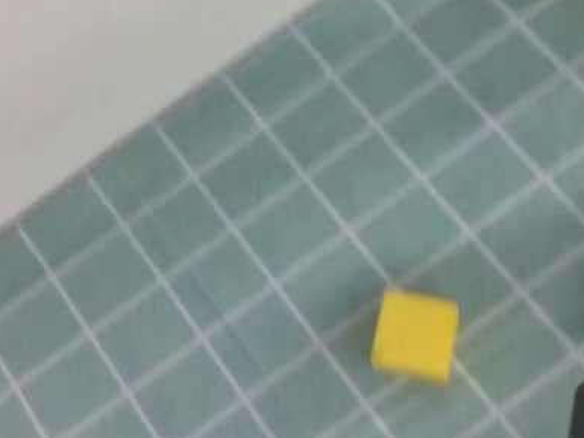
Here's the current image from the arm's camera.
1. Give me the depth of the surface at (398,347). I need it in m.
0.431 m or so.
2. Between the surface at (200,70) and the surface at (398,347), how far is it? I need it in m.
~0.202 m
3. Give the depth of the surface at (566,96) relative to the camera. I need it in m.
The camera is 0.497 m from the surface at (566,96).
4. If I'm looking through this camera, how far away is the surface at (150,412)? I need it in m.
The surface at (150,412) sits about 0.480 m away.
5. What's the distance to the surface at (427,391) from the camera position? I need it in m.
It's roughly 0.457 m from the lens.
